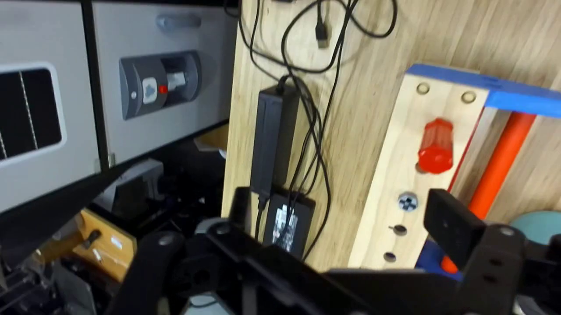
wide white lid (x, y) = Wide white lid not found.
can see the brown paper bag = N.
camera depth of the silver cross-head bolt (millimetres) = 328
